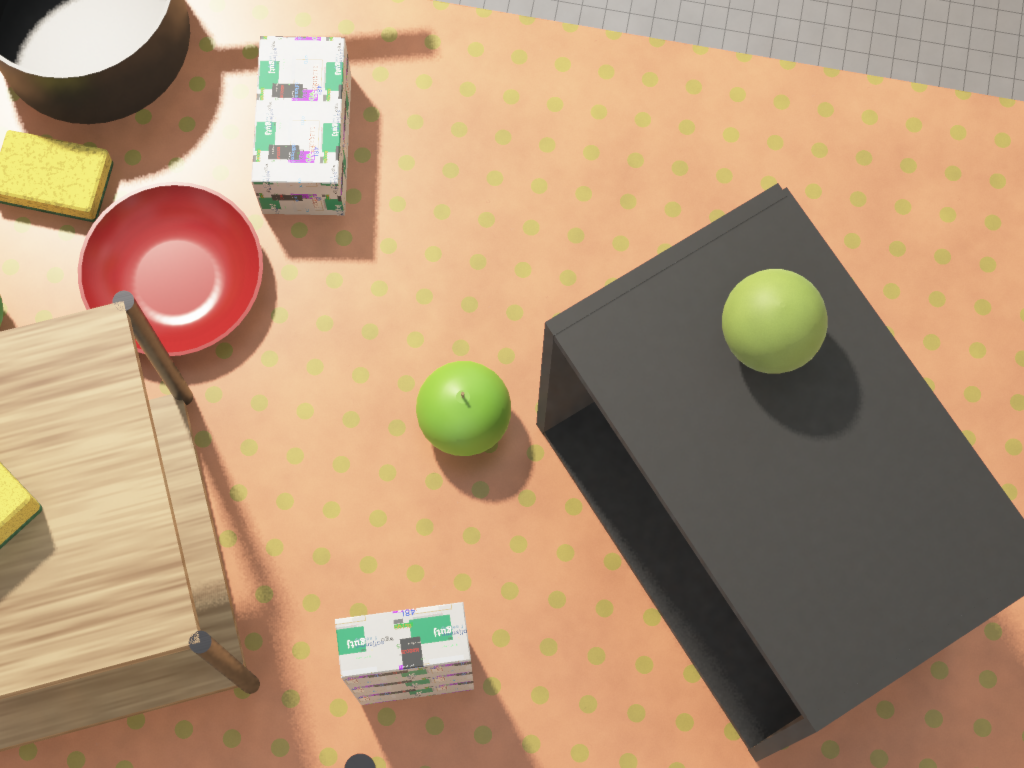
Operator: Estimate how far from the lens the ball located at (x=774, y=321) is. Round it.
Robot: 4 ft
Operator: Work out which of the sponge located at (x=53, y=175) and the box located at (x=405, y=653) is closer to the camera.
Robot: the box
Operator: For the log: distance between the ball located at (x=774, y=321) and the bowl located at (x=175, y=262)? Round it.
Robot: 2 ft
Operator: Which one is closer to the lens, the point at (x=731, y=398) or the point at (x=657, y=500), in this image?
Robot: the point at (x=731, y=398)
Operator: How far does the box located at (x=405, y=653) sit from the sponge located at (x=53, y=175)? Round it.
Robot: 2 ft
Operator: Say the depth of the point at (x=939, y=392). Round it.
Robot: 5 ft
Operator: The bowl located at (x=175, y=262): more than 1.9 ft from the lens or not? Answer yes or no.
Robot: yes
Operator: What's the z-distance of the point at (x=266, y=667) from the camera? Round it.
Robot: 5 ft
